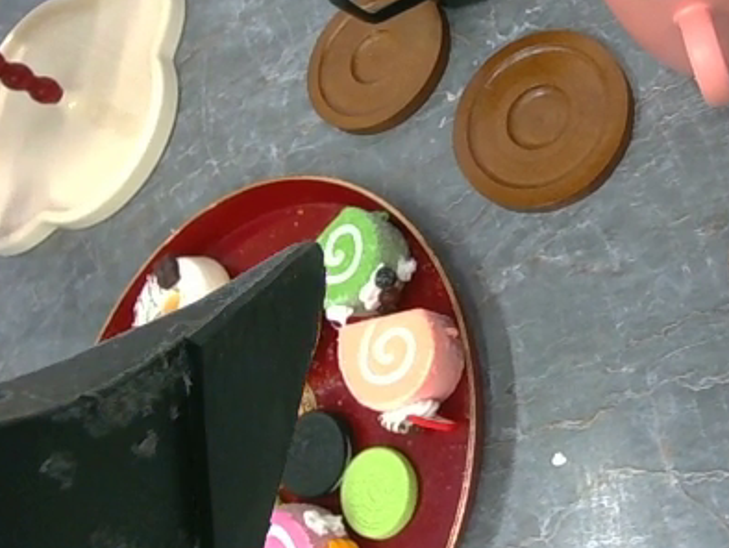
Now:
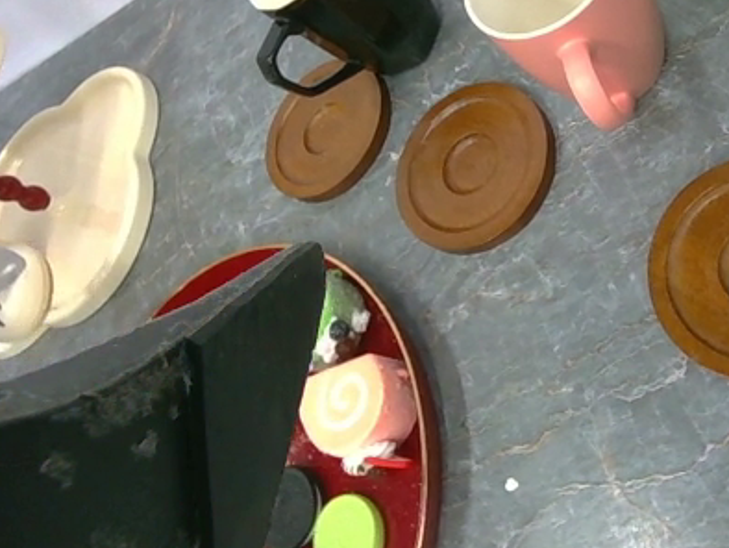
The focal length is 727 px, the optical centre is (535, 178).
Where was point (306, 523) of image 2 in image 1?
[335, 471]
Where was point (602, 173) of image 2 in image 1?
[684, 146]
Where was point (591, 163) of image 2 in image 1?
[672, 134]
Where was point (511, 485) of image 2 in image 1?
[558, 460]
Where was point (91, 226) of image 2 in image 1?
[106, 127]
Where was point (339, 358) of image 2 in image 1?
[382, 306]
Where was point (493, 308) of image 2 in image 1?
[551, 273]
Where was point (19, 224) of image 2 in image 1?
[25, 116]
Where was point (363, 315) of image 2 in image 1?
[409, 264]
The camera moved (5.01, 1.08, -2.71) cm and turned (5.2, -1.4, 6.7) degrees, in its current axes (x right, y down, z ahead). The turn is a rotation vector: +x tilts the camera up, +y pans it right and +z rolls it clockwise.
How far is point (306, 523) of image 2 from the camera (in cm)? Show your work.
In image 1: (335, 471)
Lens distortion: small
Corrected for the turn = (335, 471) rotated by (-5.2, 1.4, -6.7) degrees = (386, 570)
Disparity in x = 386 - 306 = 80 px
Pixels from centre = 386 - 535 = -149 px
Depth = (focal length * move right - pixels from centre * move ahead) / disparity = (727 * 5.01 - (-149) * (-2.71)) / 80 = (3642.27 - 403.79) / 80 = 3238.48 / 80 = 40.5 cm
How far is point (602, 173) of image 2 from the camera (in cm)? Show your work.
In image 1: (684, 146)
Lens distortion: small
Corrected for the turn = (684, 146) rotated by (-5.2, 1.4, -6.7) degrees = (702, 194)
Disparity in x = 702 - 602 = 100 px
Pixels from centre = 702 - 535 = 167 px
Depth = (focal length * move right - pixels from centre * move ahead) / disparity = (727 * 5.01 - 167 * (-2.71)) / 100 = (3642.27 - (-452.57)) / 100 = 4094.84 / 100 = 40.9 cm
